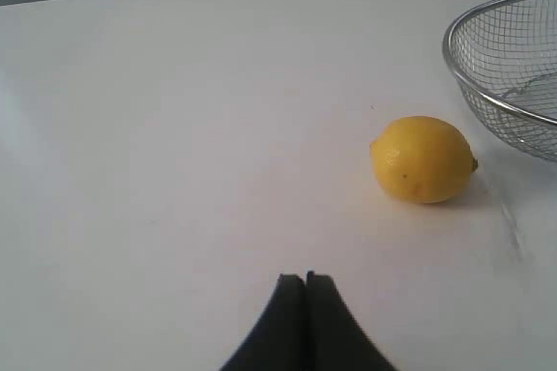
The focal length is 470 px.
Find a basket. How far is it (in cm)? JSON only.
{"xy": [494, 111], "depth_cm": 30.4}
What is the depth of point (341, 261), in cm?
28.1
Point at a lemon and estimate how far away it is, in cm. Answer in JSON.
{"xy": [422, 158], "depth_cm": 27.9}
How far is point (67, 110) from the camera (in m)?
0.428
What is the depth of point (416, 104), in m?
0.403
